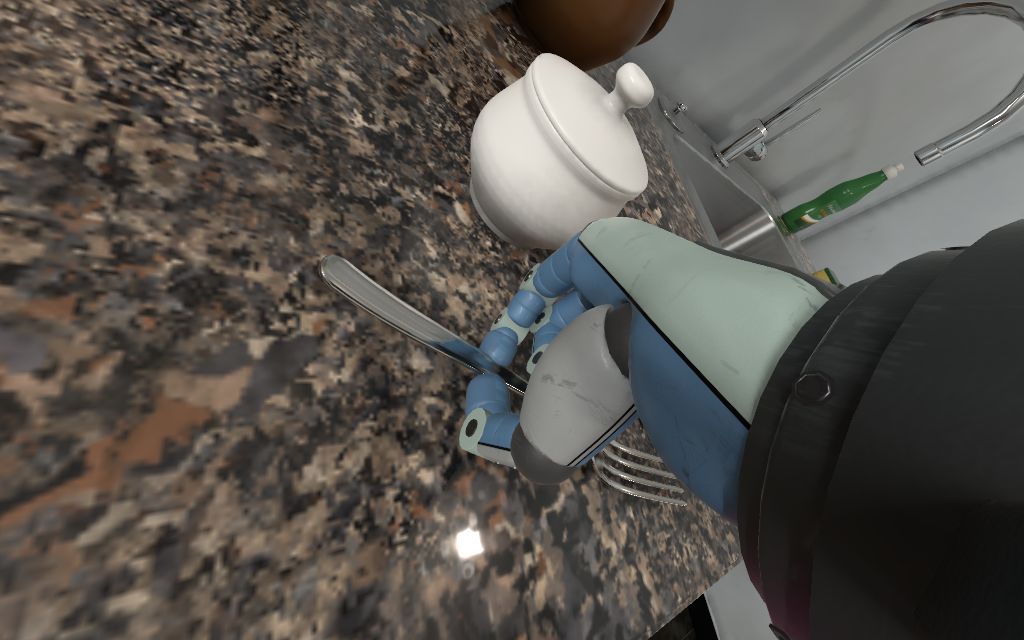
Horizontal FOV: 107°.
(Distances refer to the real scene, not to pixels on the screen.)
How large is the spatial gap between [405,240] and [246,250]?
60mm

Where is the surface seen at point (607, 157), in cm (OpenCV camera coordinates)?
(4.1, -6.9, 16.1)

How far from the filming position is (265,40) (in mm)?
162

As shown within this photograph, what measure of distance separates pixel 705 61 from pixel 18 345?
0.799 m

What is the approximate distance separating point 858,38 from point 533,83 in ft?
2.697

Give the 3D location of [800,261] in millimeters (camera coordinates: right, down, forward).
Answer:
(656, -133, 860)

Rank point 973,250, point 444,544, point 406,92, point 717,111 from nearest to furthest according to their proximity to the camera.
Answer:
point 973,250 < point 444,544 < point 406,92 < point 717,111

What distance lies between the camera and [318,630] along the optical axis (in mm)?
97

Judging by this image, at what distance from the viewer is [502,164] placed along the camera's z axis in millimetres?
167

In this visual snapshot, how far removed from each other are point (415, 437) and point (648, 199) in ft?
1.142

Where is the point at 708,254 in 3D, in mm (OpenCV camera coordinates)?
(40, -13, 76)

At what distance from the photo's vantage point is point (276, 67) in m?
0.160

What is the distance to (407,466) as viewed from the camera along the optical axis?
127mm

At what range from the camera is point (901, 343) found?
33 millimetres

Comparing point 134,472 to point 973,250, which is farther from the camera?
point 134,472

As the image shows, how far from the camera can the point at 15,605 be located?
0.071 m

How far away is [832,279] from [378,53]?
1.033m

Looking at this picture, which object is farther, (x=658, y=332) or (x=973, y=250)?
(x=658, y=332)

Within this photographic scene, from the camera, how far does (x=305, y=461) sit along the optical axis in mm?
110

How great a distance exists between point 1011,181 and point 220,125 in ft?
5.500

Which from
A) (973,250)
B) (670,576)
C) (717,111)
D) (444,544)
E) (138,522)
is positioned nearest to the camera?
(973,250)

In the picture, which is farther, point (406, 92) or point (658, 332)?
point (406, 92)

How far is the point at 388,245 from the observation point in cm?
15.9
